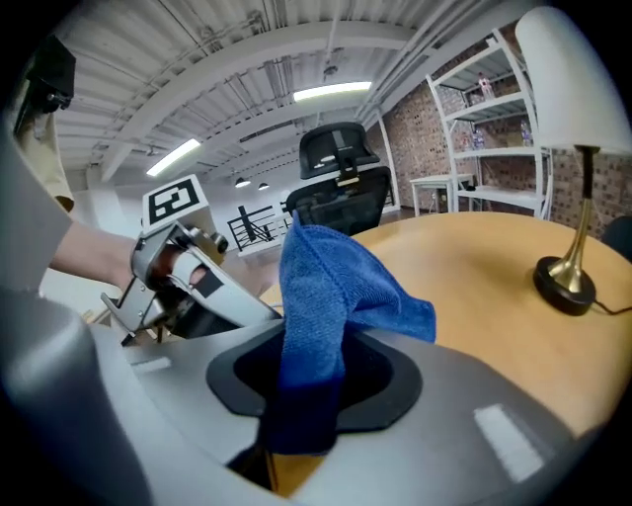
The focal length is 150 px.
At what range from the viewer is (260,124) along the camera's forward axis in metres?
2.499

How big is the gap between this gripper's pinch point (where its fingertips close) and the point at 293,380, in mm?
45

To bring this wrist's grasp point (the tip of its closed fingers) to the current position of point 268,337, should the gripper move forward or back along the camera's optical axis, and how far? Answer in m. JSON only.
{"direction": "back", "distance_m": 0.038}

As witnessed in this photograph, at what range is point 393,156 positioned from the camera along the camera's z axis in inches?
114.99

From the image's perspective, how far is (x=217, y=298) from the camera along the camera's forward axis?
0.109 m

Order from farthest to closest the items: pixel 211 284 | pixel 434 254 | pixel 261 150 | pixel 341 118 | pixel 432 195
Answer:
pixel 261 150 > pixel 341 118 > pixel 432 195 > pixel 434 254 > pixel 211 284

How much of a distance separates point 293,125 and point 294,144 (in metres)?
1.381

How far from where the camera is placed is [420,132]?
1.884m

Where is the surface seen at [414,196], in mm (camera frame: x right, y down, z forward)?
(1564, -850, 2082)

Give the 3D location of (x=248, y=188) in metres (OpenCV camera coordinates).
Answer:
(-2.320, -2.047, 4.568)

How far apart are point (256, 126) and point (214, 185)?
111.09 inches

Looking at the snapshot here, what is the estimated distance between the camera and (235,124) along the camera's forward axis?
7.768 ft

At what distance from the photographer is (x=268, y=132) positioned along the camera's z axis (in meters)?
2.819

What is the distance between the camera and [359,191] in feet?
2.038

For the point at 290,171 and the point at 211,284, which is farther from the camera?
the point at 290,171

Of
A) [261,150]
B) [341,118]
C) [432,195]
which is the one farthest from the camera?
[261,150]

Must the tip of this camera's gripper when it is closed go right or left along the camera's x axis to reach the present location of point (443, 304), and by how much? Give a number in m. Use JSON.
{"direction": "right", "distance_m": 0.193}

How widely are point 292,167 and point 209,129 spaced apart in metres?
2.818

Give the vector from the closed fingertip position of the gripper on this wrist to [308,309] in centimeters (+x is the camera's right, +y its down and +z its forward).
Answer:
(0.2, -2.1, -3.1)

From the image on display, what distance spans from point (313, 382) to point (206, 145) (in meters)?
4.196

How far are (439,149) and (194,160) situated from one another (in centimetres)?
491.2

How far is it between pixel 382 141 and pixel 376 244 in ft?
13.303

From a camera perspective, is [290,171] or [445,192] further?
[290,171]

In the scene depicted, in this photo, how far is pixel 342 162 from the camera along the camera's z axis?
0.486 metres

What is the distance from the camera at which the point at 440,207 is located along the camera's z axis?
2082mm

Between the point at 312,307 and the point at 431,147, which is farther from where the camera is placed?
the point at 431,147

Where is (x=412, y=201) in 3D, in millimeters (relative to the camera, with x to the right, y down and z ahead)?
(2069, -1040, 2842)
